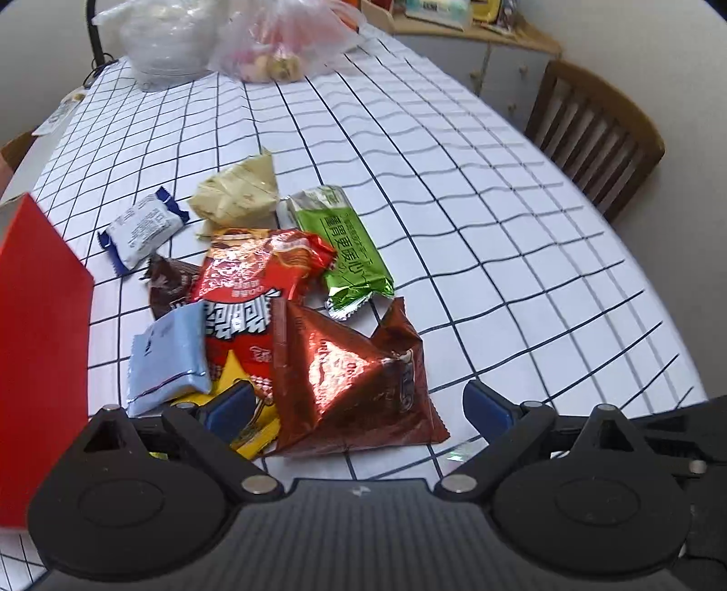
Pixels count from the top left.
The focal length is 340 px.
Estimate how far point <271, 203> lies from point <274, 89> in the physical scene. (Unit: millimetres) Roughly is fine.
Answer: Close to 296 millimetres.
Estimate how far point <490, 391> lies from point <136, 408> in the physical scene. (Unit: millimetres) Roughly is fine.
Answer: Close to 201 millimetres.
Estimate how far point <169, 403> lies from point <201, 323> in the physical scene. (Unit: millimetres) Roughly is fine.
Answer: Close to 52 millimetres.
